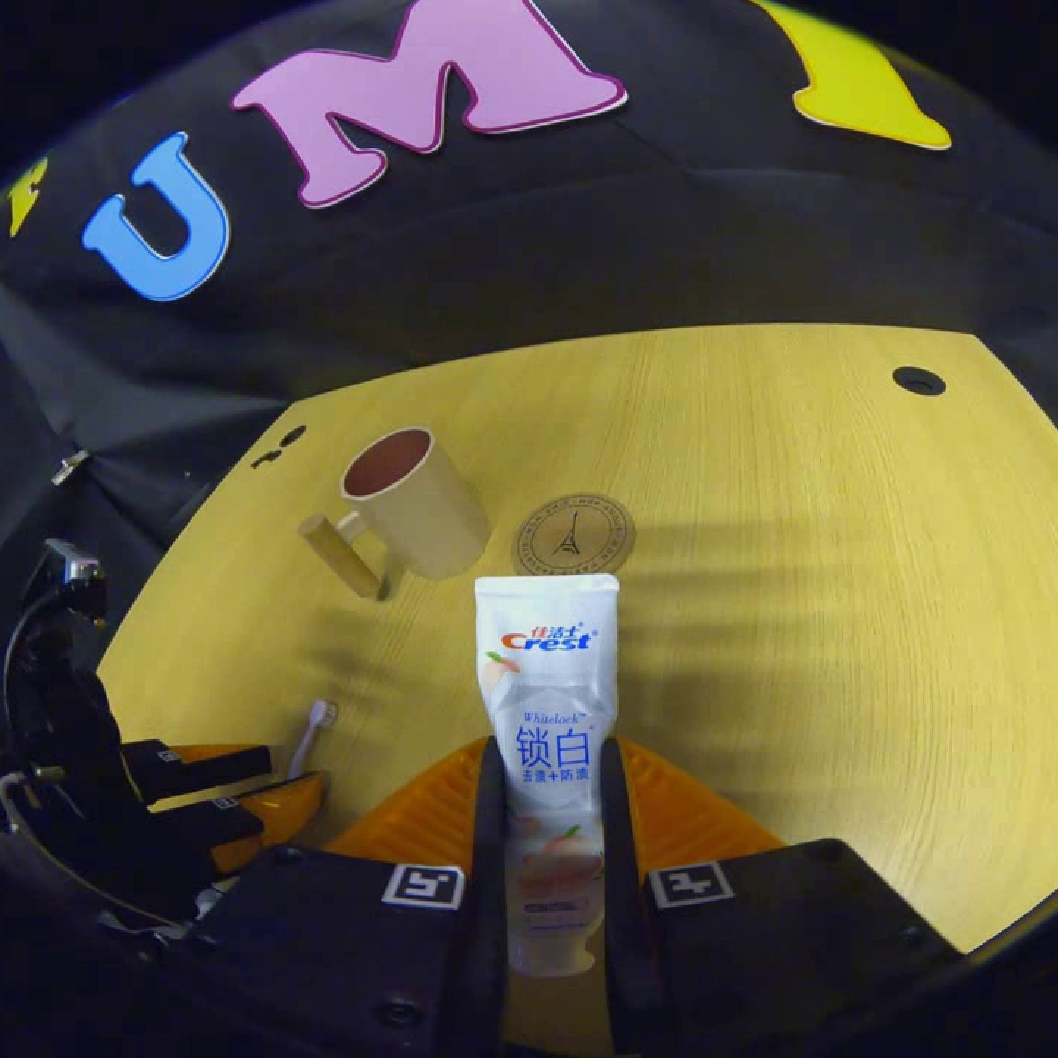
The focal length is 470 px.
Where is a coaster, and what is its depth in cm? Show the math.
Position in the image: (575, 538)
Edge pixels: (516, 534), (635, 534)
Size in pixels = 635 - 516 = 119 px
Physical size: about 9.0 cm
Depth = focal length * physical size / size in pixels = 470 * 9.0 / 119 = 35.5 cm
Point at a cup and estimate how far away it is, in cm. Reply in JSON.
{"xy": [404, 490], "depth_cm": 29.8}
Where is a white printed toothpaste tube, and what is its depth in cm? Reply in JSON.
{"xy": [541, 614], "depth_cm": 13.1}
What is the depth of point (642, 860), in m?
0.072
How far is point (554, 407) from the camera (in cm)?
47.0
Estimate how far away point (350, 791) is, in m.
0.253
